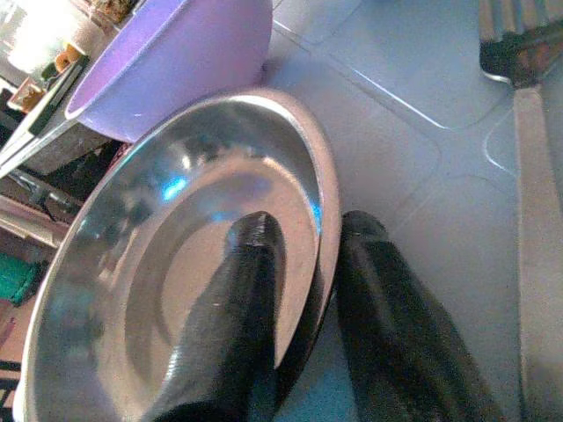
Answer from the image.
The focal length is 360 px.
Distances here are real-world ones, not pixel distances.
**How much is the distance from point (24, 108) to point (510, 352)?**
1.304 m

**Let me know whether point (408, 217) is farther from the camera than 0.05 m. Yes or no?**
Yes

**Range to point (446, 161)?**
0.108 m

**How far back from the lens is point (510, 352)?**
0.073 m

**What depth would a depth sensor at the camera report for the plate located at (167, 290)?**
0.163 m

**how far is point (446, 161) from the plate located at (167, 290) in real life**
0.127 m

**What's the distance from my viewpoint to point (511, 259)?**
0.082 m

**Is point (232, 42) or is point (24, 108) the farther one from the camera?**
Point (24, 108)

